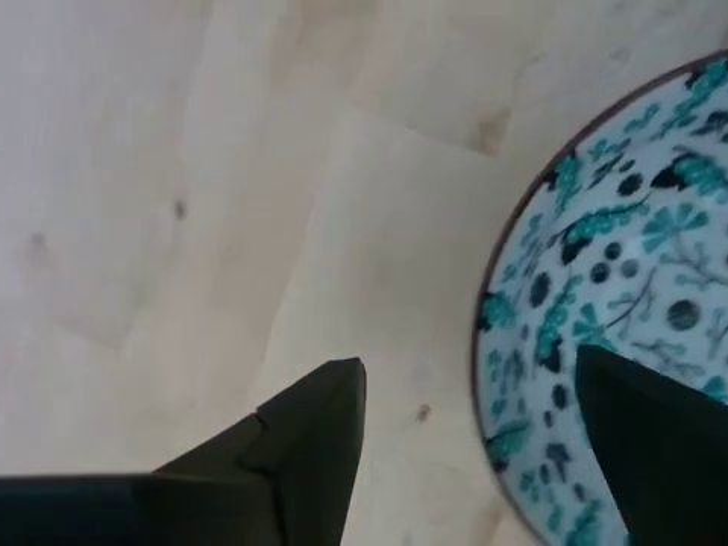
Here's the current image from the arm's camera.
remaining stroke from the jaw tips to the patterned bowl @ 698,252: 1.3 in
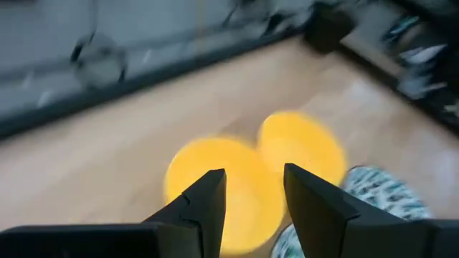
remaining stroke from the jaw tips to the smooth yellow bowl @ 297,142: 8.5 in
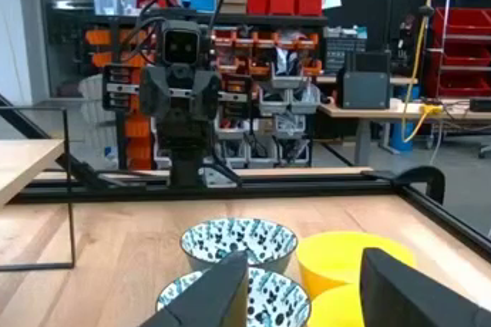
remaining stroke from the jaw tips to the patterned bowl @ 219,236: 14.6 in
